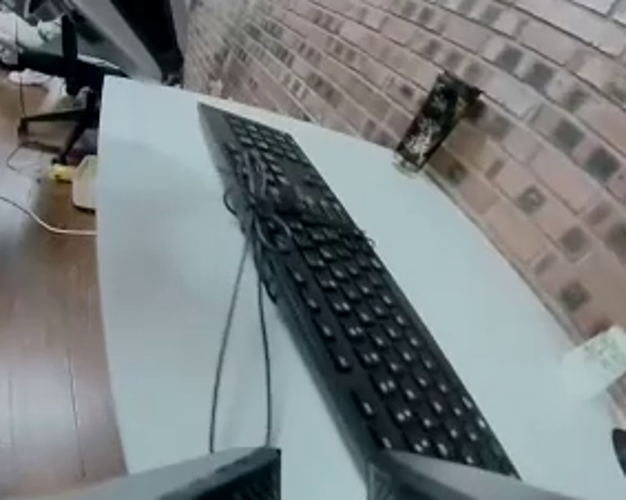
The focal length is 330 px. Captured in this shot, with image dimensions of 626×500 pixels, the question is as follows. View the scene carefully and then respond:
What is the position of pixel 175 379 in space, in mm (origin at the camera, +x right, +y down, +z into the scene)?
(-75, 69, 165)

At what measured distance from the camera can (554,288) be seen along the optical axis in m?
0.487

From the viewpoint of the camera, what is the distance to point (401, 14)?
2.491 ft

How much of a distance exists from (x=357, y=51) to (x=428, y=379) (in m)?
0.937

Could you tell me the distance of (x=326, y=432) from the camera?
7.11 inches

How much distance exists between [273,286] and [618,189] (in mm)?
543

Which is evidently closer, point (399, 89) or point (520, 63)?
point (520, 63)

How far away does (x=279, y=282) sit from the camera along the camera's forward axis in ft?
0.766

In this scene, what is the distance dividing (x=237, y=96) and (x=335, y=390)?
1.606m

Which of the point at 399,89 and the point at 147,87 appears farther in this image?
the point at 399,89

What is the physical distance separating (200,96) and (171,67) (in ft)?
0.730

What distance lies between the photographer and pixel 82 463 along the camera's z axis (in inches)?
24.42

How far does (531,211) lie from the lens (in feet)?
1.720

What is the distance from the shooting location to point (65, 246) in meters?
1.039

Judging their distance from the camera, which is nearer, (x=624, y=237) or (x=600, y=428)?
(x=600, y=428)

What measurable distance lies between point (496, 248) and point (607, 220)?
19.9cm

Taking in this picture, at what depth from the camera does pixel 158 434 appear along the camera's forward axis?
139 millimetres

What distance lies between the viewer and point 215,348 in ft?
0.627

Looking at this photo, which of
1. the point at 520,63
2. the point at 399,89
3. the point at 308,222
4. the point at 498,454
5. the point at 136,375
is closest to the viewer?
the point at 136,375

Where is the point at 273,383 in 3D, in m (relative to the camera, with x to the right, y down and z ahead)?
(-0.024, 0.080, 0.190)

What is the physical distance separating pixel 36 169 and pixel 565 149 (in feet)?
5.971

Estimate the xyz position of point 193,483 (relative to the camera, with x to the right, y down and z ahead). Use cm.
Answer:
(-3.2, 6.0, 7.3)

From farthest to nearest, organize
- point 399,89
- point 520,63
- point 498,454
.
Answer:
point 399,89, point 520,63, point 498,454
